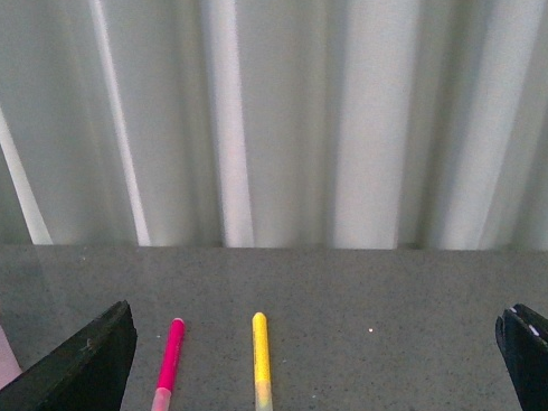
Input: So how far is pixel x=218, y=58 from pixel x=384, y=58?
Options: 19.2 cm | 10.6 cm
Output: 19.2 cm
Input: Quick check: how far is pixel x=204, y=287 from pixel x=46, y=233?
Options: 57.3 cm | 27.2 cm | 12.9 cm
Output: 27.2 cm
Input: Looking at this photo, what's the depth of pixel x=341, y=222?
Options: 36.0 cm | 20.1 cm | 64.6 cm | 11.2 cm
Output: 64.6 cm
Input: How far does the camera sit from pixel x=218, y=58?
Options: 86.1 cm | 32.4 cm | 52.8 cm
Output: 52.8 cm
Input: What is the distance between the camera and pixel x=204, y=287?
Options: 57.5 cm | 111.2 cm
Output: 57.5 cm
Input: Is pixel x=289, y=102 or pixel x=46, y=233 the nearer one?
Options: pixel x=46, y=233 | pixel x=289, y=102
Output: pixel x=289, y=102
